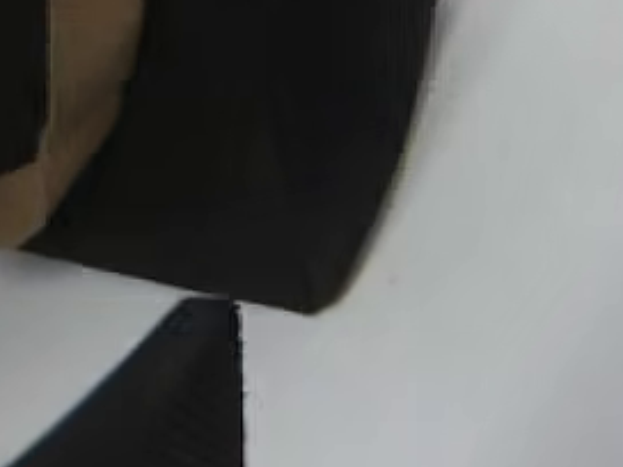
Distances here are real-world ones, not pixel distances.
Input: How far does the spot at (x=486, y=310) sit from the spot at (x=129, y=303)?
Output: 0.139 m.
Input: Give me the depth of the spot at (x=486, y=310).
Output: 0.434 m.
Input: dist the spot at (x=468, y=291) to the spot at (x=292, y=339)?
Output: 0.070 m.
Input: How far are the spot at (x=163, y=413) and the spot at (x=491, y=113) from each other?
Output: 0.381 m.
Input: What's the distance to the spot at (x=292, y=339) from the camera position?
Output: 0.440 m.
